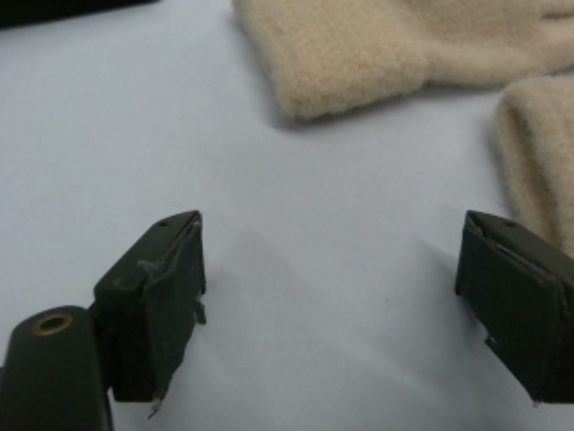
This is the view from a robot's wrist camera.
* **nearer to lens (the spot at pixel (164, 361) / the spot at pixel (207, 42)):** The spot at pixel (164, 361)
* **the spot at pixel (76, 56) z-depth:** 6.1 inches
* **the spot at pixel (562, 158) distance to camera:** 3.9 inches
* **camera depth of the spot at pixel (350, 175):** 4.8 inches
